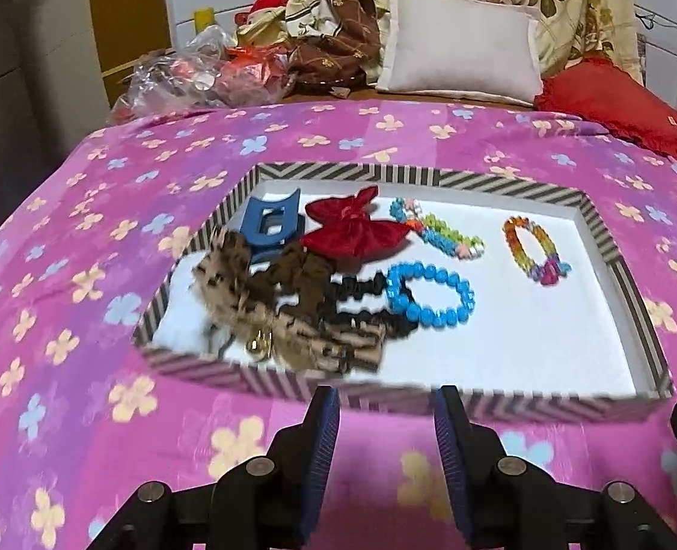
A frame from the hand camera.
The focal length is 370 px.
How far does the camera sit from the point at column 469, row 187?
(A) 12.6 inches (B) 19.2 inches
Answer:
(A) 12.6 inches
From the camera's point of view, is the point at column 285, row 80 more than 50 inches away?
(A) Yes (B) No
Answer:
(B) No
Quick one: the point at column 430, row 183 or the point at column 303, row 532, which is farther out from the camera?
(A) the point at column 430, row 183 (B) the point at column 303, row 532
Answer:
(A) the point at column 430, row 183
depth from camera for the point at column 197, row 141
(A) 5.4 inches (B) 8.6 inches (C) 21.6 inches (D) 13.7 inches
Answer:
(C) 21.6 inches
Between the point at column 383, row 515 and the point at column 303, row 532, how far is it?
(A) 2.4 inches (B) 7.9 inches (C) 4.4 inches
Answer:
(C) 4.4 inches
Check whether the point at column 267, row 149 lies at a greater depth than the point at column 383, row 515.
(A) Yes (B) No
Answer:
(A) Yes
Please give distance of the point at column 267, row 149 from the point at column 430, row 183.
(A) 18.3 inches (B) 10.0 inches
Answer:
(B) 10.0 inches
